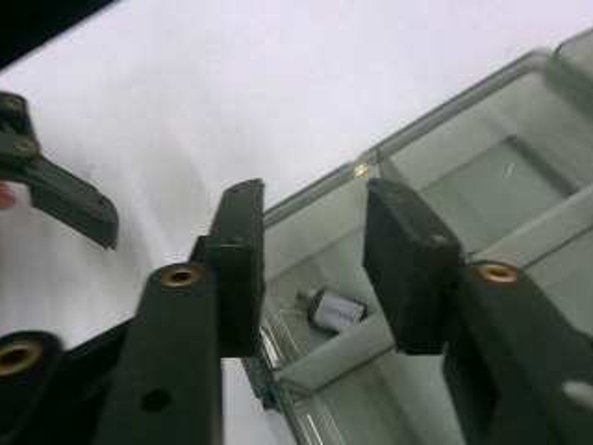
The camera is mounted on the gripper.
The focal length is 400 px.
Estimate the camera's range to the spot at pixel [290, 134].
20.5 cm

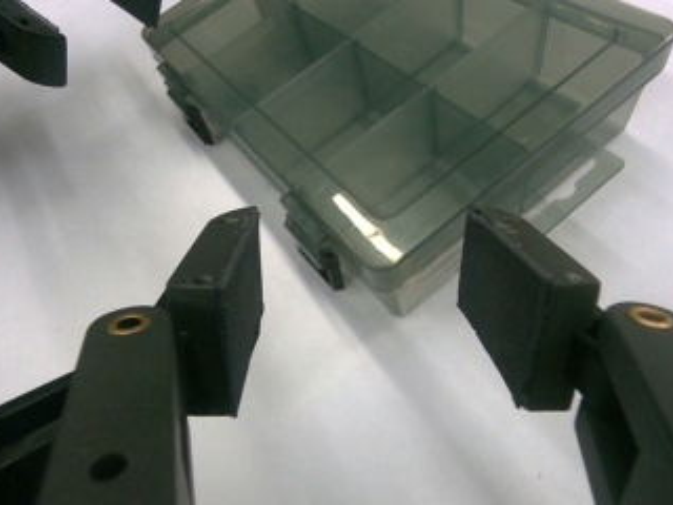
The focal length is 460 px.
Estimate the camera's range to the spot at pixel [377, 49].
20.7 cm

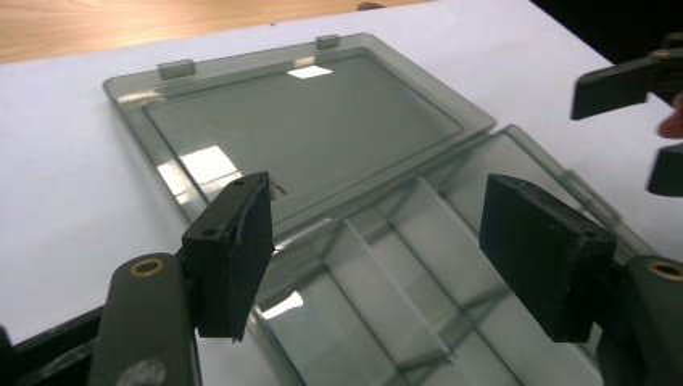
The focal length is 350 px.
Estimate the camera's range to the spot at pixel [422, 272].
18.7 cm

